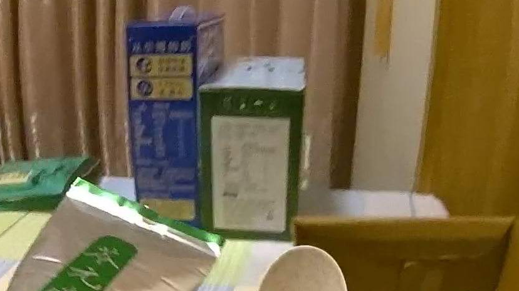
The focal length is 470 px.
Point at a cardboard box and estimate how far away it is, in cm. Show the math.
Pixel: (252, 104)
Opposite edges: (201, 146), (300, 148)
Span in the image = √((300 - 201)² + (148 - 146)²) = 99 px
True span ≈ 12.1 cm
Depth = focal length · true span / span in the image = 470 · 12.1 / 99 = 57.4 cm
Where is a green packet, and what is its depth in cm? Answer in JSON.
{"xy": [18, 184], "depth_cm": 62.8}
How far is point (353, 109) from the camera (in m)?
1.507
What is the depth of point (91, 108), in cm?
151.4
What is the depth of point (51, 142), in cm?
157.5
